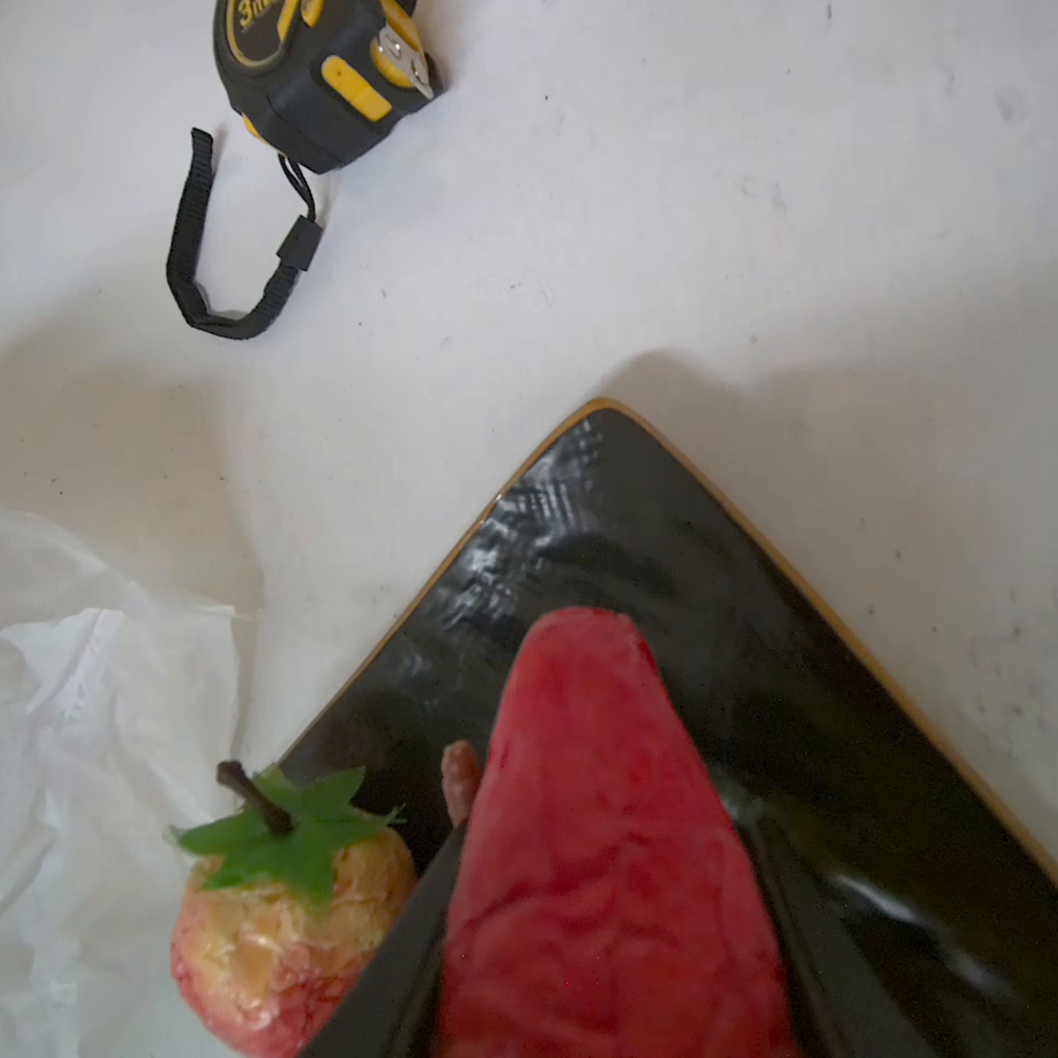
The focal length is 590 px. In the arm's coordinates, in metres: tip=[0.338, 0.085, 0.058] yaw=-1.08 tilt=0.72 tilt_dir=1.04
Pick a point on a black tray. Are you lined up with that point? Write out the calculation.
Black tray: at (607, 526)
Where the gripper would land if lowered straight down: (610, 854)
Offset right in the image ≈ -0.012 m
Offset up in the image ≈ 0.052 m
Image right, in the arm's axes = (cos(yaw), sin(yaw)) = (cos(-1.08), sin(-1.08)) = (0.471, -0.882)
Image up, in the arm's axes = (-sin(yaw), cos(yaw)) = (0.882, 0.471)
Move = offset right × image right + offset up × image up = -0.012 × (0.471, -0.882) + 0.052 × (0.882, 0.471) = (0.040, 0.035) m
Goal = tip + move = (0.338, 0.085) + (0.040, 0.035) = (0.378, 0.120) m
Distance to move = √(0.040² + 0.035²) = 0.053 m
Lined up (within 0.02 m)? 0.053 ≥ 0.02, so no
